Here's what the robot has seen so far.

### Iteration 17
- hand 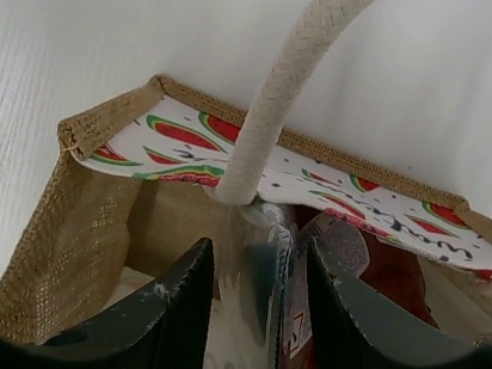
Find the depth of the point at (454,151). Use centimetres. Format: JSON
{"answer_cm": 29.5}

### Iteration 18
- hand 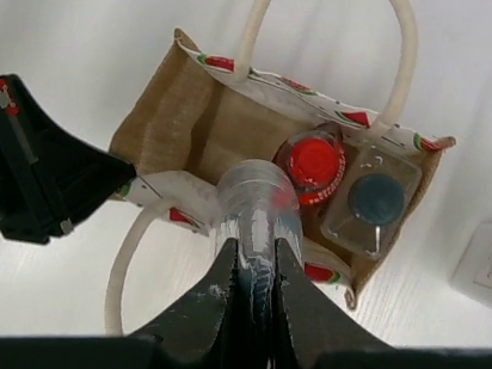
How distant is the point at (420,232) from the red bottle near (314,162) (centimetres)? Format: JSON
{"answer_cm": 24.2}
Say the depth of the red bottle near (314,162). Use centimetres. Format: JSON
{"answer_cm": 27.6}
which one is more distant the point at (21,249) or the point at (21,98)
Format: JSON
{"answer": "point at (21,249)"}
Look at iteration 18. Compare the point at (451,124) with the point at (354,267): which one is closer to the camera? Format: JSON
{"answer": "point at (354,267)"}
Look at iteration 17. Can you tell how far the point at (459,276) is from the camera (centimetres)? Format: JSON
{"answer_cm": 17.7}
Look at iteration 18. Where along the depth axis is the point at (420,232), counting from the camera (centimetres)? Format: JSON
{"answer_cm": 46.6}
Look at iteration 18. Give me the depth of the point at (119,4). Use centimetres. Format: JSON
{"answer_cm": 49.4}
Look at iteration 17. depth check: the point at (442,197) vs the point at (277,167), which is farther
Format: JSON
{"answer": "point at (442,197)"}
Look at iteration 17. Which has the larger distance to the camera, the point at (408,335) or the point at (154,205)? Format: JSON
{"answer": "point at (154,205)"}
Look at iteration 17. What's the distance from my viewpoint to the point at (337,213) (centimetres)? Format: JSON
{"answer_cm": 15.1}
